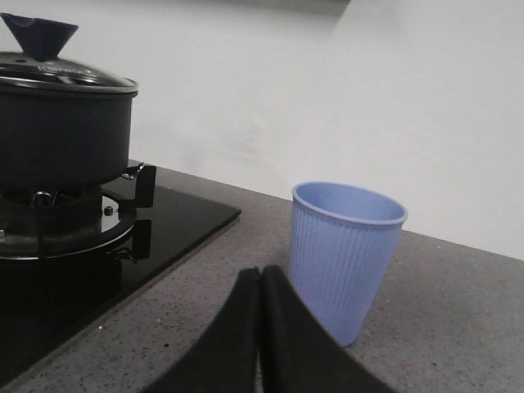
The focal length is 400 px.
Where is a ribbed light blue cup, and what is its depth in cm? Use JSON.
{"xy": [346, 225], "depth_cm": 25.5}
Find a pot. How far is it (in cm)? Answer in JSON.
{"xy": [66, 108], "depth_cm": 31.9}
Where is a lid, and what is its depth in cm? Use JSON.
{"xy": [47, 69], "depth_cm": 33.5}
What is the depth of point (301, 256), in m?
0.283
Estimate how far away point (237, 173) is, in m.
0.634
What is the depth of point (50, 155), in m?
0.324
